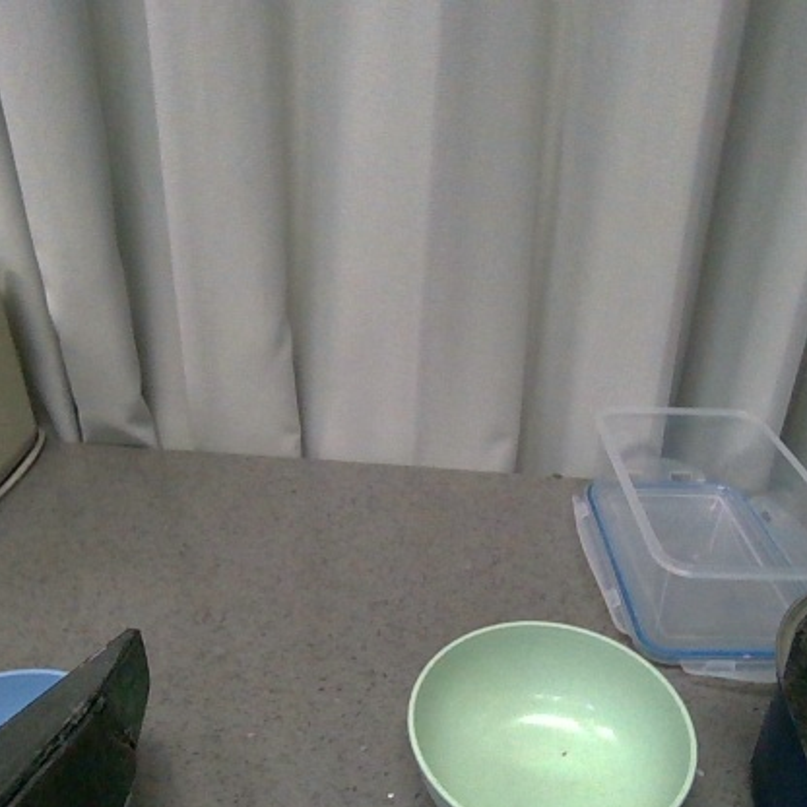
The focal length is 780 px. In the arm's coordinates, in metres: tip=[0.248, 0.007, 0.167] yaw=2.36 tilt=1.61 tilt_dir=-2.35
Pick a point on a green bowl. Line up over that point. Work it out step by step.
Green bowl: pixel (553, 745)
Spot straight below the gripper: below the image
Offset right in the image: about 0.073 m
Offset up in the image: about 0.220 m
Image right, in the arm's axes = (cos(yaw), sin(yaw)) = (cos(2.36), sin(2.36)) = (-0.710, 0.704)
Image up, in the arm's axes = (-sin(yaw), cos(yaw)) = (-0.704, -0.710)
Move = offset right * image right + offset up * image up = 0.073 * (-0.710, 0.704) + 0.220 * (-0.704, -0.710) = (-0.207, -0.105) m
New position = tip + move = (0.248, 0.007) + (-0.207, -0.105) = (0.041, -0.098) m
Distance to move = sqrt((-0.207)^2 + (-0.105)^2) = 0.232 m
Already lined up (within 0.02 m)? 0.232 >= 0.02, so no
